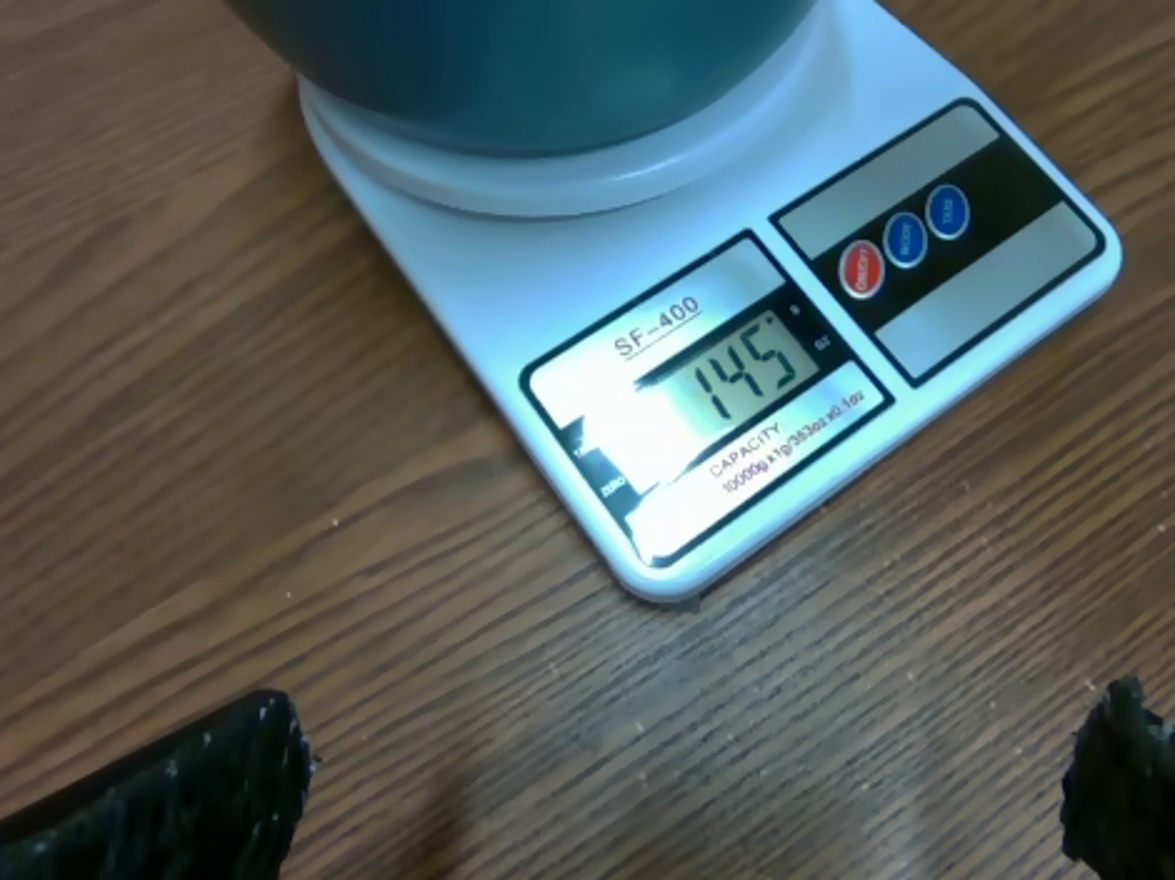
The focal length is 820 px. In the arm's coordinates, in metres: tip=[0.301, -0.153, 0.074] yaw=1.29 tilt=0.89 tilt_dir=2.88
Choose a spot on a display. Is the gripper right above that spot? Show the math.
Display: pixel (753, 366)
Going straight down, the gripper lands at: (709, 777)
Gap right in the picture ≈ 0.010 m
Gap up in the picture ≈ 0.087 m
Picture right, in the arm's axes = (cos(yaw), sin(yaw)) = (cos(1.29), sin(1.29)) = (0.277, 0.961)
Picture up, in the arm's axes = (-sin(yaw), cos(yaw)) = (-0.961, 0.277)
Move = gap right × picture right + gap up × picture up = 0.010 × (0.277, 0.961) + 0.087 × (-0.961, 0.277) = (-0.081, 0.034) m
Goal = tip + move = (0.301, -0.153) + (-0.081, 0.034) = (0.220, -0.119) m
Length of the move = √((-0.081)² + 0.034²) = 0.088 m
Lined up (within 0.02 m)? 0.088 ≥ 0.02, so no
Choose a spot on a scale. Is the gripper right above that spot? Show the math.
Scale: pixel (731, 291)
Going straight down, the gripper lands at: (709, 777)
Gap right in the picture ≈ 0.005 m
Gap up in the picture ≈ 0.106 m
Picture right, in the arm's axes = (cos(yaw), sin(yaw)) = (cos(1.29), sin(1.29)) = (0.277, 0.961)
Picture up, in the arm's axes = (-sin(yaw), cos(yaw)) = (-0.961, 0.277)
Move = gap right × picture right + gap up × picture up = 0.005 × (0.277, 0.961) + 0.106 × (-0.961, 0.277) = (-0.100, 0.034) m
Goal = tip + move = (0.301, -0.153) + (-0.100, 0.034) = (0.201, -0.119) m
Length of the move = √((-0.100)² + 0.034²) = 0.106 m
Lined up (within 0.02 m)? 0.106 ≥ 0.02, so no
